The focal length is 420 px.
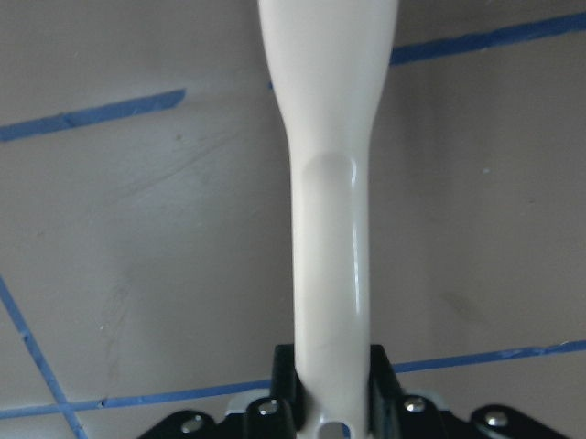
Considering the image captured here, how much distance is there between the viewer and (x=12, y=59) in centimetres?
26.0

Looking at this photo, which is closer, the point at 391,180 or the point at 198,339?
the point at 391,180

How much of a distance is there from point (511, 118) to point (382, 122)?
0.262 ft

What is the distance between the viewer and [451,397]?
35.3cm

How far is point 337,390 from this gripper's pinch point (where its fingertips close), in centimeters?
2.9

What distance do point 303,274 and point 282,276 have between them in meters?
0.183

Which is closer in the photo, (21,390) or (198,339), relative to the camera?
(198,339)

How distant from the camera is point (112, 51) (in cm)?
25.7

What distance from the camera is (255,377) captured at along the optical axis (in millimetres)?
351

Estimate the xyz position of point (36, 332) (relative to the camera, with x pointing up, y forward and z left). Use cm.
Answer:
(-9.0, 34.1, 20.9)

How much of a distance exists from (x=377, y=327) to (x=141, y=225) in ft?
0.629

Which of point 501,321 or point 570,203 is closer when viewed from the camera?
point 570,203

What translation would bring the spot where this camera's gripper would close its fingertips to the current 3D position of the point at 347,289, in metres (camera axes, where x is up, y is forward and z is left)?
(0.036, -0.030, -0.003)

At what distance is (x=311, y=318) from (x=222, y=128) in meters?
0.175

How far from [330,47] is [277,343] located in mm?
262

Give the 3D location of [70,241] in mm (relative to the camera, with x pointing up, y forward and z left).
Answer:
(-15, 308, 163)

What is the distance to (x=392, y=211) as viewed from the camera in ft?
0.953

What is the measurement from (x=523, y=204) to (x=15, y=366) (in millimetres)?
417

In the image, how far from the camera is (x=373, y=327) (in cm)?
32.8

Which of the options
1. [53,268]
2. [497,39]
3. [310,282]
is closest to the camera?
[310,282]

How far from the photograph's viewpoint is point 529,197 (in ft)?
0.929

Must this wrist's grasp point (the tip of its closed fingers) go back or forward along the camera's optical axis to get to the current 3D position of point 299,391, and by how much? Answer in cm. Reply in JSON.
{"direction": "back", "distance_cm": 2.7}

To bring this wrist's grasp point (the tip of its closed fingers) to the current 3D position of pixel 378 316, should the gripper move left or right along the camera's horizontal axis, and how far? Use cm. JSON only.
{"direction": "right", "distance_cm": 5.1}

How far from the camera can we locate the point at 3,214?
301 mm

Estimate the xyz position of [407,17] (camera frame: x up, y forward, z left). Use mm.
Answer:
(117, 244, -65)

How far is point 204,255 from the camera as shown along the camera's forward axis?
308 millimetres

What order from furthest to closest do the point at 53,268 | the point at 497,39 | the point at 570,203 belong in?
1. the point at 53,268
2. the point at 570,203
3. the point at 497,39
